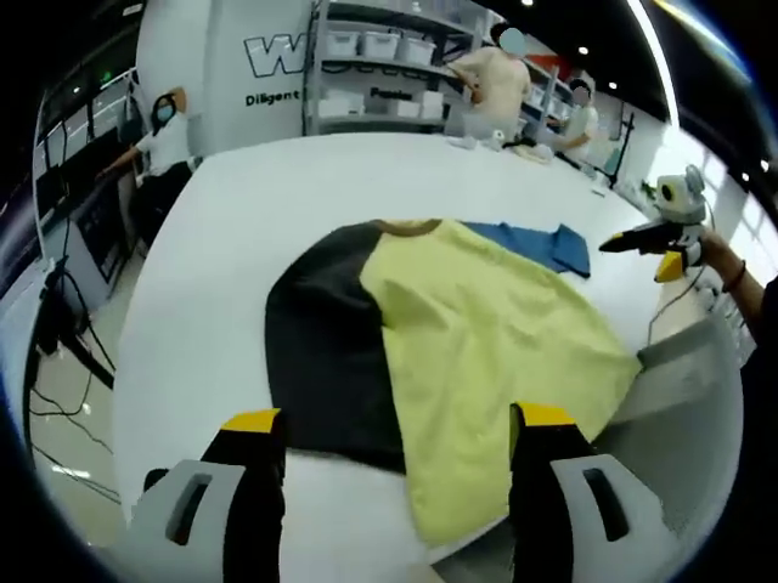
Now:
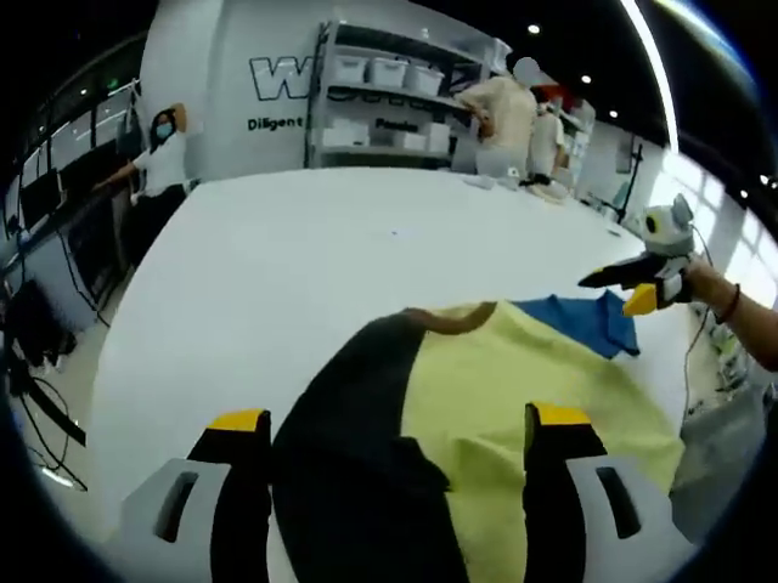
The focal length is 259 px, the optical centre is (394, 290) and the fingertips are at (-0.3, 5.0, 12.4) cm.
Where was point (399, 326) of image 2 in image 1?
[361, 229]
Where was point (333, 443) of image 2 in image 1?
[309, 290]
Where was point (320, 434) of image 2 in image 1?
[297, 285]
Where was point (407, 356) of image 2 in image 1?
[367, 248]
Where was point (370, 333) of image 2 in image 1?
[340, 232]
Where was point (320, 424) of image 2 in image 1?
[298, 281]
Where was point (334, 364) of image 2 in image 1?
[311, 251]
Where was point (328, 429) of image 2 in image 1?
[307, 283]
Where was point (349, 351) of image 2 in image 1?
[322, 244]
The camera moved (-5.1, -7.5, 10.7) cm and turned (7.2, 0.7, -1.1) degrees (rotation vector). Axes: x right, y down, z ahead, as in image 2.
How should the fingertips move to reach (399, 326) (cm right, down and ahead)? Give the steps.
Same point in image 1: (361, 229)
Lens distortion: small
Without the rotation = (361, 229) rotated by (-7.2, -0.7, 1.1) degrees = (359, 262)
Parallax in y = 262 - 326 = -64 px
Pixels from centre = 262 - 290 = -28 px
Depth = (focal length * move down - pixels from centre * move ahead) / parallax = (259 * (-7.5) - (-28) * 10.7) / (-64) = (-1942.5 - (-299.6)) / (-64) = -1642.9 / (-64) = 25.7 cm
Right of the camera = (x - centre x) * depth / focal length = (399 - 394) * 25.7 / 259 = 0.5 cm
Down from the camera = (y - centre y) * depth / focal length = (326 - 290) * 25.7 / 259 = 3.6 cm
Offset = (right, down, depth) - fingertips = (0.5, 3.6, 25.7) - (-0.3, 5.0, 12.4) = (0.8, -1.4, 13.3) cm
Between the fingers? no
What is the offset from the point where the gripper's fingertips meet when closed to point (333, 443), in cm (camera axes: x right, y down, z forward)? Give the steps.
Same point in image 1: (309, 290)
Lens distortion: too large to triangulate
Depth ~ 15.2 cm
Right of the camera ~ -4.2 cm
Down from the camera ~ 10.6 cm
Offset = (right, down, depth) - fingertips = (-4.2, 10.6, 15.2) - (-0.3, 5.0, 12.4) = (-3.9, 5.6, 2.8) cm
Between the fingers? no
